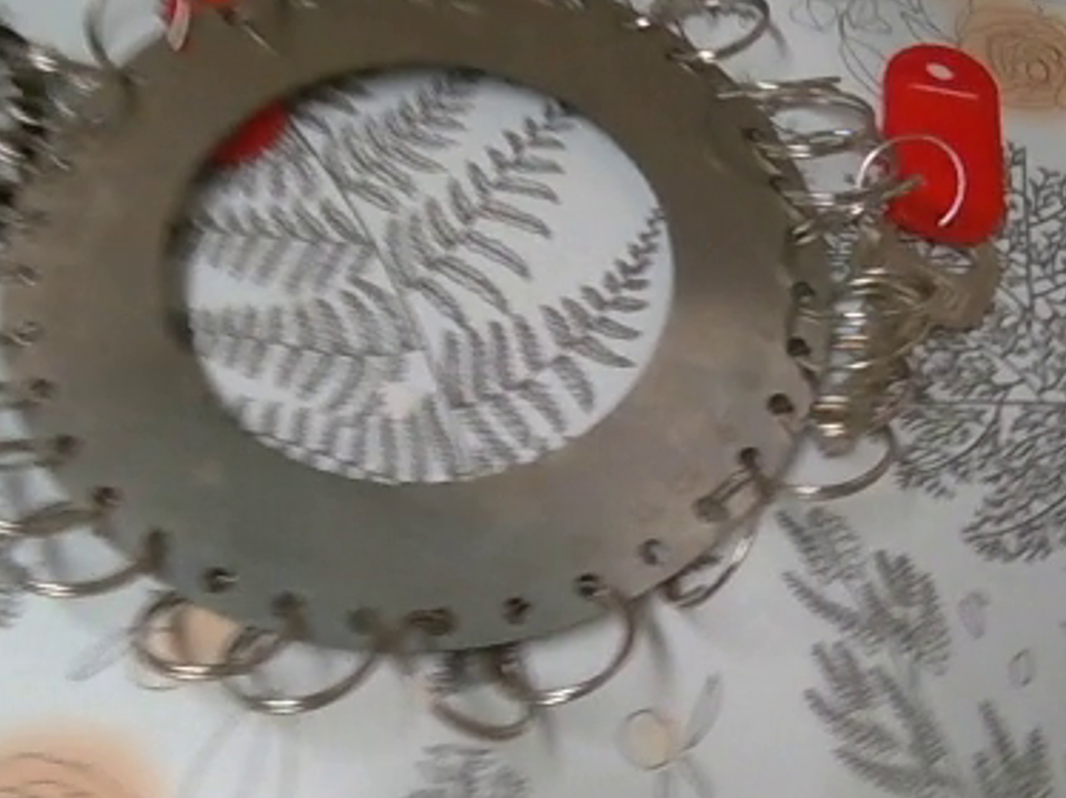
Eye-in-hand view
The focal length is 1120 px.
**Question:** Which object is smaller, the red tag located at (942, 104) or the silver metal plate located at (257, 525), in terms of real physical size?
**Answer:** red tag

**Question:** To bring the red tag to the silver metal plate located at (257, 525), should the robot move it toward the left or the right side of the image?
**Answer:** left

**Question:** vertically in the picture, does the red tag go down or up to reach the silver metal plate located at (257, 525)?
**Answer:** down

